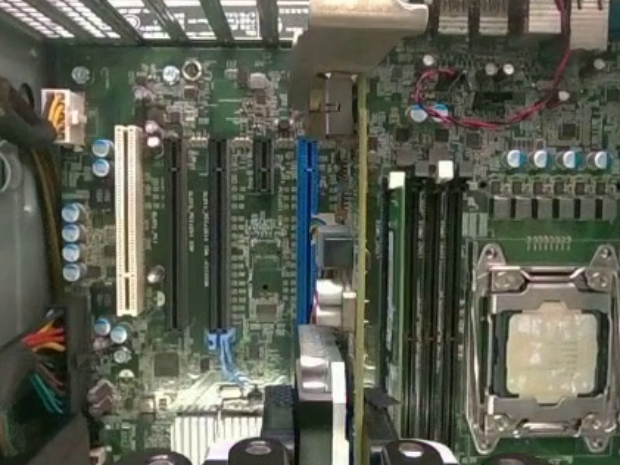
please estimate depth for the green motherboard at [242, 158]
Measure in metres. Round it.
0.27 m.
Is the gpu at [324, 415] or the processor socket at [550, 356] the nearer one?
The gpu.
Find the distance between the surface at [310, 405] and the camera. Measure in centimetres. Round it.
13 cm.
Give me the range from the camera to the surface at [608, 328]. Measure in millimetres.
278 mm.
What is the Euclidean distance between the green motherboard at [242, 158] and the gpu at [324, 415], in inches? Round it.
6 in.
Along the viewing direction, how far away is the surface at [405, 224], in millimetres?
271 mm.
